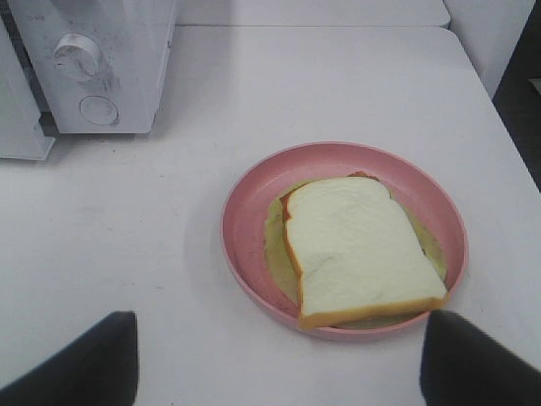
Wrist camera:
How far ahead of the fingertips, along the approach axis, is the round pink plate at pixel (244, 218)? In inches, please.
12.6 inches
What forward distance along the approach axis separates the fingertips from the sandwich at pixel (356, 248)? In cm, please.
24.4 centimeters
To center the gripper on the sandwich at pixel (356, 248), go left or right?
right
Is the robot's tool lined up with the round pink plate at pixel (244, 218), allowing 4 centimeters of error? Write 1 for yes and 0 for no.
0
